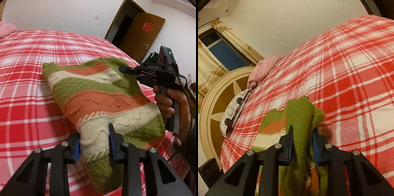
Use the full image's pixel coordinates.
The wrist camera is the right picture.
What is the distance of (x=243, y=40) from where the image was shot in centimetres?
137.2

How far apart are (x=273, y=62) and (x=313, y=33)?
0.823 meters

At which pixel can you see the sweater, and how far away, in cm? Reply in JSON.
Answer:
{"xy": [301, 114], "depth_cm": 10.5}

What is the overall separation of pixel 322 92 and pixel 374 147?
16.4 centimetres

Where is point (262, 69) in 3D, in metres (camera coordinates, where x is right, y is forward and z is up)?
(-0.425, 1.086, 0.362)

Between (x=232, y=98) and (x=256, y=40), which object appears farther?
(x=256, y=40)

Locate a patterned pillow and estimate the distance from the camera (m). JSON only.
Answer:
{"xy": [231, 111], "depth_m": 0.777}

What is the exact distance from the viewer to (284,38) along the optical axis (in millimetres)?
1369

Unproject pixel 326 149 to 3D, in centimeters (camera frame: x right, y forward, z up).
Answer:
(2.6, 6.8, -4.5)

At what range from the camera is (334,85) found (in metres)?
0.198

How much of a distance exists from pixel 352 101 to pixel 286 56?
1.064 meters

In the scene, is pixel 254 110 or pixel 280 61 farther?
pixel 280 61

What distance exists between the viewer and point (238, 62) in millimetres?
1409

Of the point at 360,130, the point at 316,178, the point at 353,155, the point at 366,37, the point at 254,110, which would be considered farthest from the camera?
the point at 254,110

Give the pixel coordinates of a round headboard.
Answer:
[215,108]

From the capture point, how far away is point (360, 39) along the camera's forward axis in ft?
0.818

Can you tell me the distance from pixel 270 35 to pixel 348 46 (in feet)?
5.123

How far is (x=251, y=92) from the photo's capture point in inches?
40.34

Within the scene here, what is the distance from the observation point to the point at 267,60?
1236mm

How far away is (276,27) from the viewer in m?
1.219
